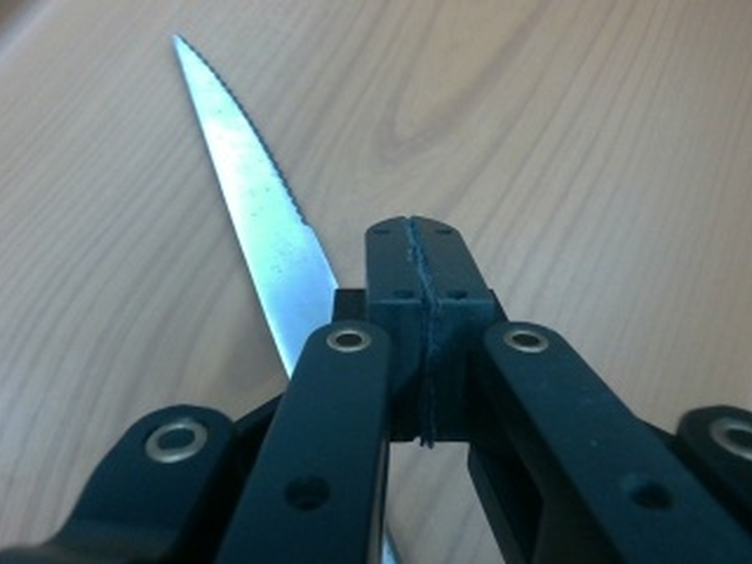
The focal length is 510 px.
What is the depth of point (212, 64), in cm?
15.9
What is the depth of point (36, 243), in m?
0.14
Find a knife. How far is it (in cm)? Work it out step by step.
Location: (292, 276)
Endpoints: (227, 207), (285, 186)
Size in pixels = √((285 - 227)² + (207 - 186)²) = 62 px
Real size ≈ 1.7 cm
Depth = focal length · real size / size in pixels = 510 · 1.7 / 62 = 14.0 cm
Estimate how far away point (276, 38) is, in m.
0.17
